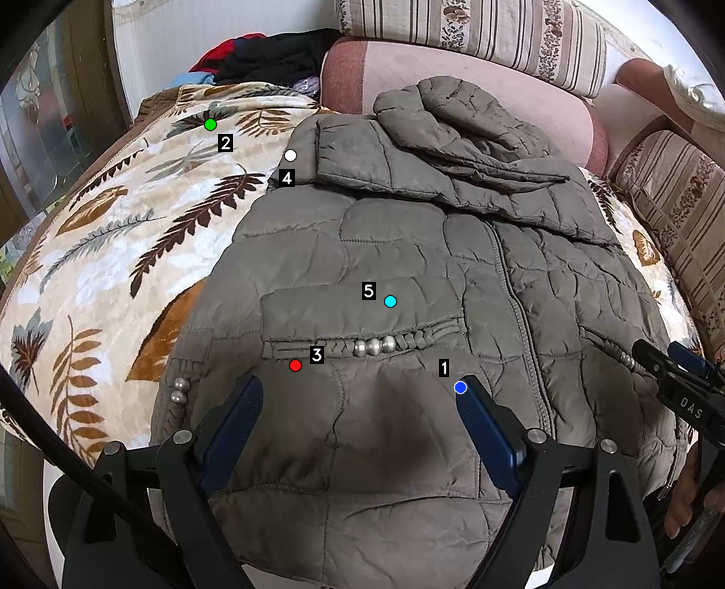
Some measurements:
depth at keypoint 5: 20 cm
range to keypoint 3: 17 cm
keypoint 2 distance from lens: 42 cm
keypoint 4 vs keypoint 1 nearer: keypoint 1
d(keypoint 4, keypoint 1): 30 cm
